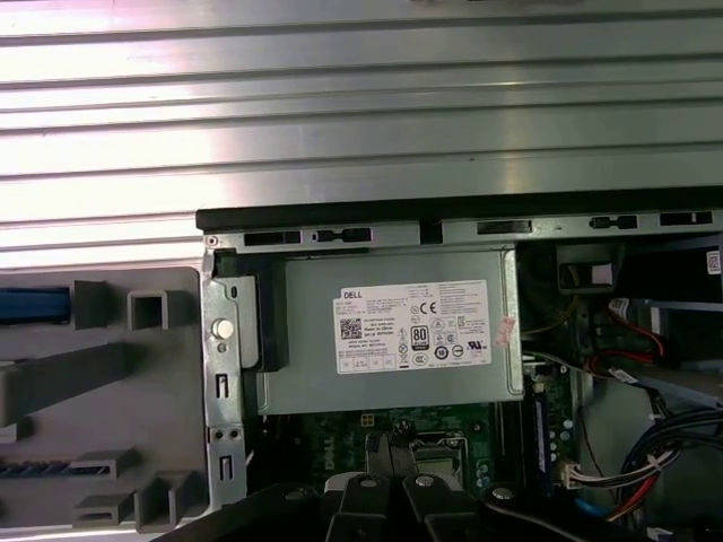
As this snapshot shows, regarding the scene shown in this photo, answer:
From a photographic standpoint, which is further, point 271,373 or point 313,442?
point 313,442

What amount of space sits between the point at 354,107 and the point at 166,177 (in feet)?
0.563

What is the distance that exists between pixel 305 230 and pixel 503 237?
95 mm

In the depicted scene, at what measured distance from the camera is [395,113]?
1.268ft

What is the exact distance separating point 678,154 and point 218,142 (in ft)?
1.321

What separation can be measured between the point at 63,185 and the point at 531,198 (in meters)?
0.376

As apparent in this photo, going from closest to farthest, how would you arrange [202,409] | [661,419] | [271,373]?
[271,373]
[661,419]
[202,409]

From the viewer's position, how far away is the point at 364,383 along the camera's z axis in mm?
221

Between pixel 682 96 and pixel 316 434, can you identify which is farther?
pixel 682 96

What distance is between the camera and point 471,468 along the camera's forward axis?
1.175 ft

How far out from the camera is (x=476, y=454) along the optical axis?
35.9 cm

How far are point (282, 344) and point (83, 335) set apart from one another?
245 mm

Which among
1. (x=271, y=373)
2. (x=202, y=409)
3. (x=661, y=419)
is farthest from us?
(x=202, y=409)

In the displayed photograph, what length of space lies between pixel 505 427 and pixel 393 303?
20.1 centimetres

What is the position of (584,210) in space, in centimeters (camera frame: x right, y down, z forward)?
(10.8, -3.2, 21.6)

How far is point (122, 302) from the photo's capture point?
37.1 cm

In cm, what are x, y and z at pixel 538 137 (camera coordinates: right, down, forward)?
(15.4, -12.1, 38.9)

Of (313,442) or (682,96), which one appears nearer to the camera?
(313,442)

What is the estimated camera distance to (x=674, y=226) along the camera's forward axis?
0.717 feet

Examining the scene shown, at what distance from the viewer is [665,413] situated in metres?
0.326

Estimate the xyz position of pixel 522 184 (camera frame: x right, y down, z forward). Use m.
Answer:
(0.140, -0.079, 0.387)

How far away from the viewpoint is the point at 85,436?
14.41 inches

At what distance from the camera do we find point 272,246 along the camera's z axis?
8.36 inches
